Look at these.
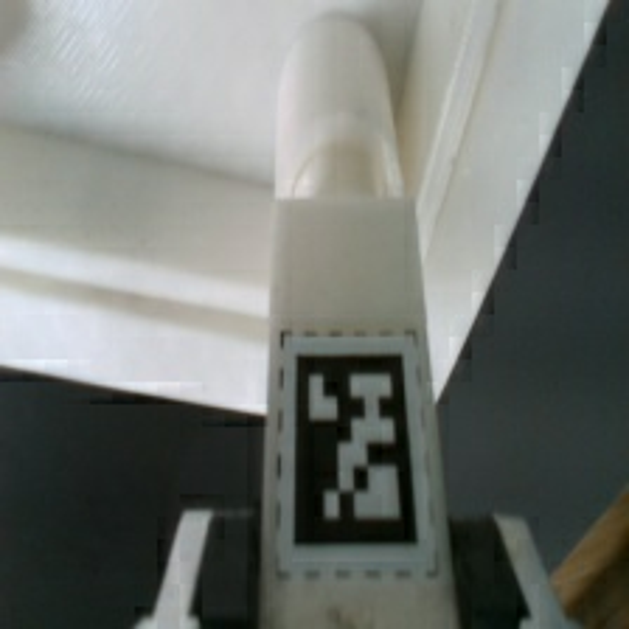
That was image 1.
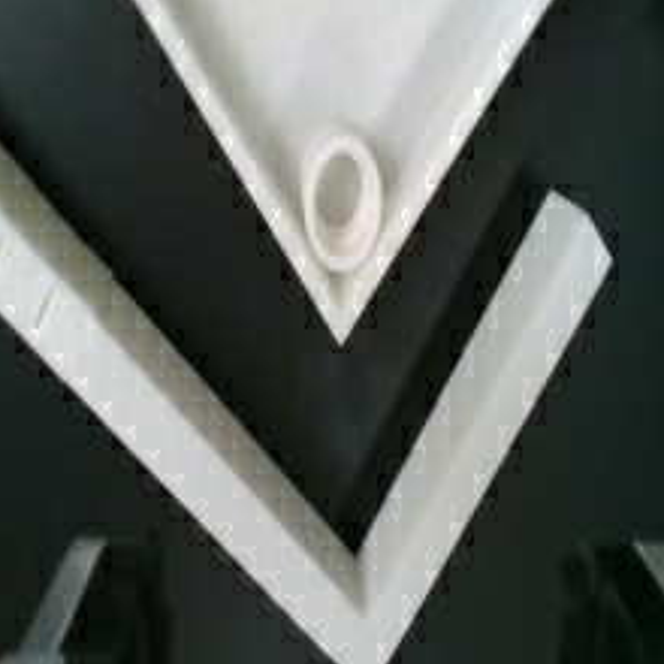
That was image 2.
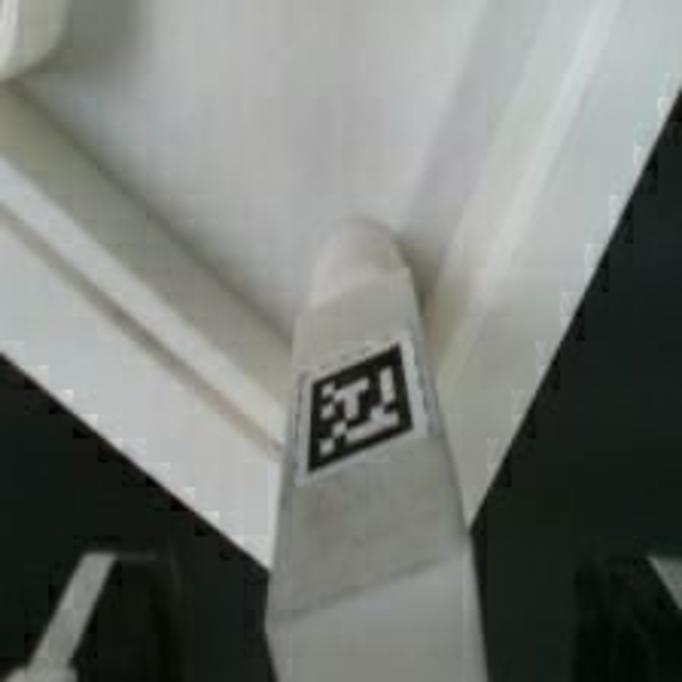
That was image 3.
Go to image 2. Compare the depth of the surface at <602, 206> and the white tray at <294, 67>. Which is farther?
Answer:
surface at <602, 206>
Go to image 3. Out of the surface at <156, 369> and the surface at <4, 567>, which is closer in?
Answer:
surface at <156, 369>
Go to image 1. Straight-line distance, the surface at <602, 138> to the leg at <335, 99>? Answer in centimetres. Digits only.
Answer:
9.9
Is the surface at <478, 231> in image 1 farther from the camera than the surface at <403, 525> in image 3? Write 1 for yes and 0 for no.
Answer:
1
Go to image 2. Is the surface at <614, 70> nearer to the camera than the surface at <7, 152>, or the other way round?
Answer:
surface at <7, 152>
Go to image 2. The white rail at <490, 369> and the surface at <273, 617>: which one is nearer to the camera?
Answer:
white rail at <490, 369>
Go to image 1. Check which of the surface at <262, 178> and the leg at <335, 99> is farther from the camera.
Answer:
surface at <262, 178>
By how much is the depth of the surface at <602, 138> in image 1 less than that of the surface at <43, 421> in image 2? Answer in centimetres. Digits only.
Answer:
8.4
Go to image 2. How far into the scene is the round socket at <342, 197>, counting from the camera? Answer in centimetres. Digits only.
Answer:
22.3
